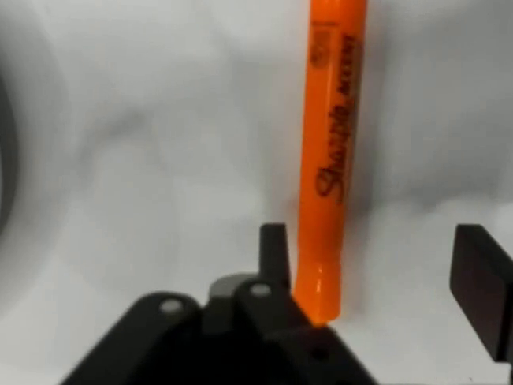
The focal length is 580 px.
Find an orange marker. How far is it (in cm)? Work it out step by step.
Location: (332, 147)
Opposite edges: (301, 152), (352, 155)
Apparent size = sqrt((352 - 301)^2 + (155 - 152)^2) = 51 px
Physical size: about 1.7 cm
Depth = focal length * physical size / apparent size = 580 * 1.7 / 51 = 19.3 cm
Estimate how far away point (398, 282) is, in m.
0.22
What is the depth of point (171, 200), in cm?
22.9
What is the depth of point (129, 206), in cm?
23.3
